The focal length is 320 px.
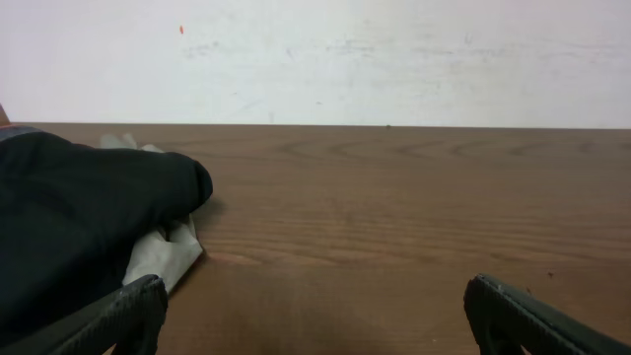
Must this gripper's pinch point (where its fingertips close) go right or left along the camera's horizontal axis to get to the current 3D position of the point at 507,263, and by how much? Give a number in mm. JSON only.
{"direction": "right", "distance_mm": 196}

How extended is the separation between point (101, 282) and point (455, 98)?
1.961 ft

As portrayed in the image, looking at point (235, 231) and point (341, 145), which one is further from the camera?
point (341, 145)

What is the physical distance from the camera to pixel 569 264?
0.328 m

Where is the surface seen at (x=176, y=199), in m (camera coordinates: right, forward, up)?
(-0.129, 0.293, -0.020)

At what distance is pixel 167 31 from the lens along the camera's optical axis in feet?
1.745

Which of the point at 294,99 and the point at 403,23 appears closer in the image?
the point at 403,23

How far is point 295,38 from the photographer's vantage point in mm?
538

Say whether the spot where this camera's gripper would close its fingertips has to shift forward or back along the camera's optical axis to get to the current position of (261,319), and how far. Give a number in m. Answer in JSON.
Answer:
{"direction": "forward", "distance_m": 0.173}

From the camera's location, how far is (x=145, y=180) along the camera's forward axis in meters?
0.278

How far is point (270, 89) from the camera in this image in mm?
581

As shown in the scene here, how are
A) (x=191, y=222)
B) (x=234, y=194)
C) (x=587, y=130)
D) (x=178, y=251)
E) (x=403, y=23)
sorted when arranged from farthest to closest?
(x=587, y=130) → (x=403, y=23) → (x=234, y=194) → (x=191, y=222) → (x=178, y=251)

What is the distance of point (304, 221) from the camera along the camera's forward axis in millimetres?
378

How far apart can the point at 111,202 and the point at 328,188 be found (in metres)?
0.256

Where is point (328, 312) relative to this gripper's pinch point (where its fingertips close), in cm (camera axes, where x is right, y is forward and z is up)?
(1.0, 18.1, -8.2)

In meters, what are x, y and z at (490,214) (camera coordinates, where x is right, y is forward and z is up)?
(0.215, 0.397, -0.045)

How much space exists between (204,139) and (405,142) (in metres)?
0.351

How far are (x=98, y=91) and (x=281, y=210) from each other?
456 millimetres

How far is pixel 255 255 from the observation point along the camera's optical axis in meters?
0.330

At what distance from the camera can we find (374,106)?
600 mm

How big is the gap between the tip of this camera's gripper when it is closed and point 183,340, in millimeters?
210

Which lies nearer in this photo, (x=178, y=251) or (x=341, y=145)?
(x=178, y=251)

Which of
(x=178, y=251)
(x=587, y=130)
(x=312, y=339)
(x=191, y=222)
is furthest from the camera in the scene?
(x=587, y=130)

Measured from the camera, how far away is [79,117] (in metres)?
0.612

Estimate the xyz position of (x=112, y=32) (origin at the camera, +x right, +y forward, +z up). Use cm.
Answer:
(-34.5, 53.3, 24.6)

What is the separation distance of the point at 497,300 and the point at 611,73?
735mm

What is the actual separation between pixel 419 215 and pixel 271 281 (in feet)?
0.647
